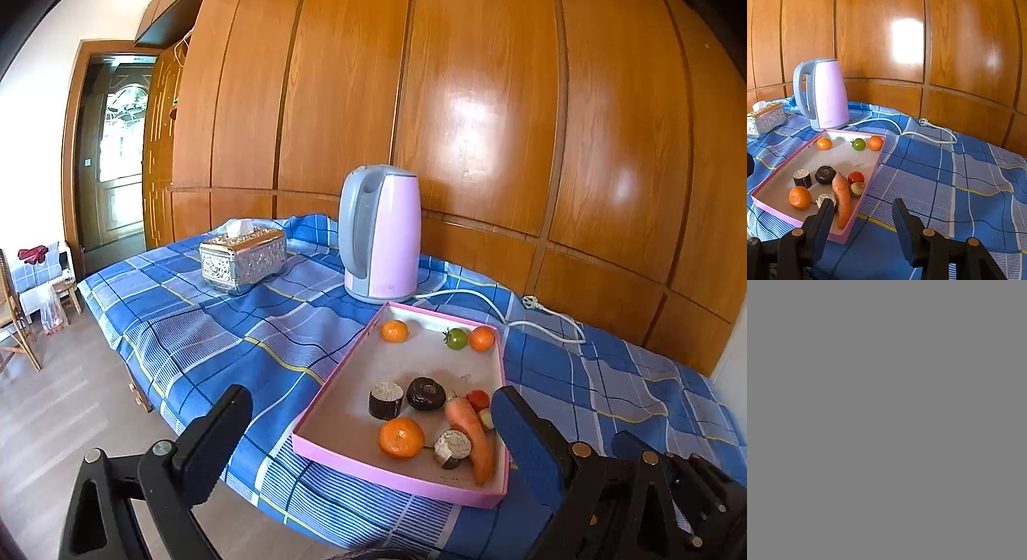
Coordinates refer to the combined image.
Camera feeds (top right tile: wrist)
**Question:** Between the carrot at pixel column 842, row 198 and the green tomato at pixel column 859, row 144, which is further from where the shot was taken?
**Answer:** The green tomato

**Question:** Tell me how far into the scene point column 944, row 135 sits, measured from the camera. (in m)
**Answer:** Around 0.524 metres

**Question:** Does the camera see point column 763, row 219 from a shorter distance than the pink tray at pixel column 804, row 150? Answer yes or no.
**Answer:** Yes

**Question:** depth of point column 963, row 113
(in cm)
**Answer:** Around 55.9 centimetres

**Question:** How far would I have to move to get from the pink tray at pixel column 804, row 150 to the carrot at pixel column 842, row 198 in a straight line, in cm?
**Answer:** Around 19.6 centimetres

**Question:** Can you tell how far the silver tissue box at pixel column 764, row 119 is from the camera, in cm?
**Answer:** Around 45.4 centimetres

